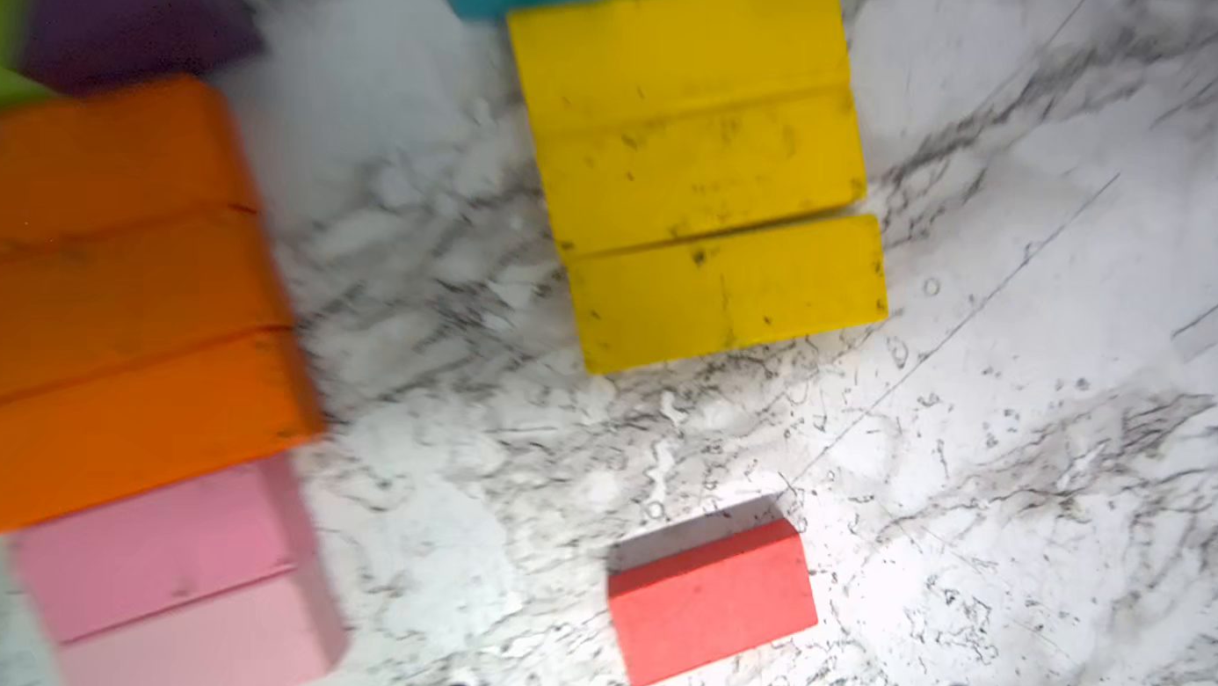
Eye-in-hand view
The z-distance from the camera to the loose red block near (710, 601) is 6.9 inches.
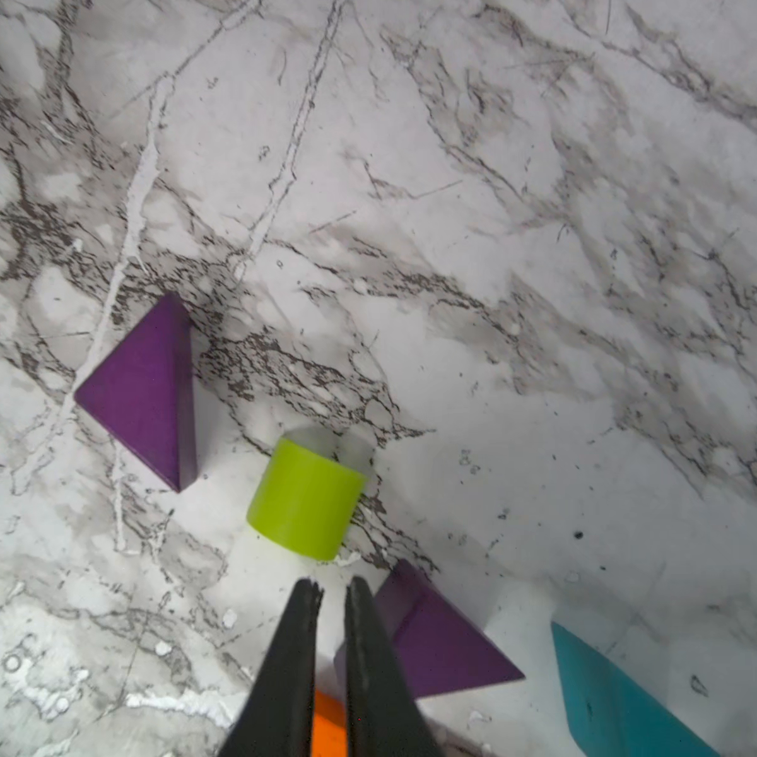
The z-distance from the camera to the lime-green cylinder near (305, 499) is 5.5 inches.
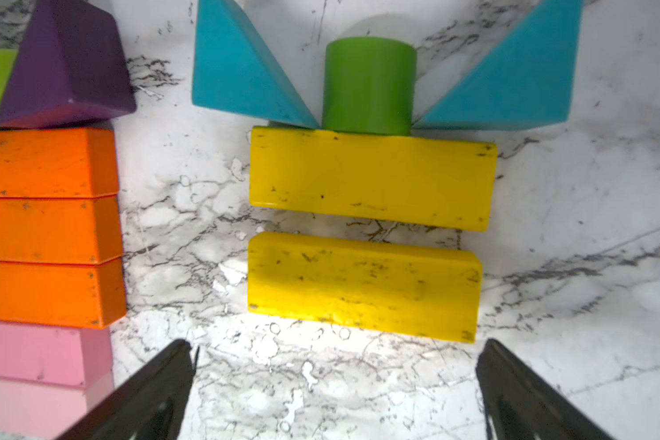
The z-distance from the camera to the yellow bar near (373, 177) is 4.3 inches.
